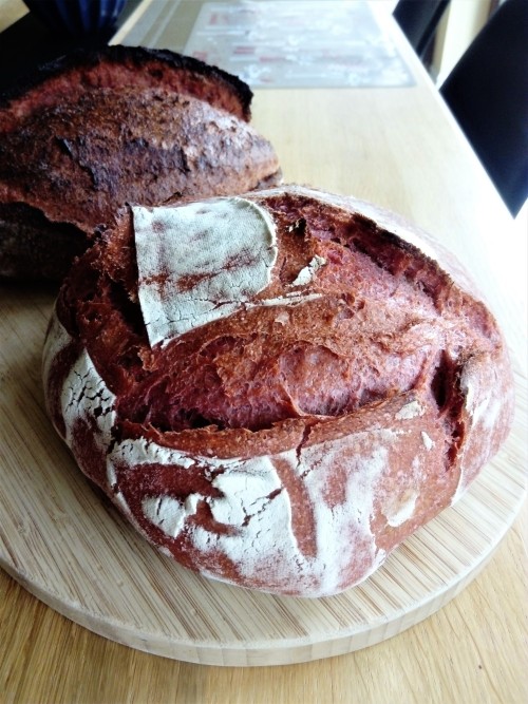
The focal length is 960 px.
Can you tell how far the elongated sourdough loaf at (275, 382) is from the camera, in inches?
17
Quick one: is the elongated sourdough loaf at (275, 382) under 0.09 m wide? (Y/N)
N.
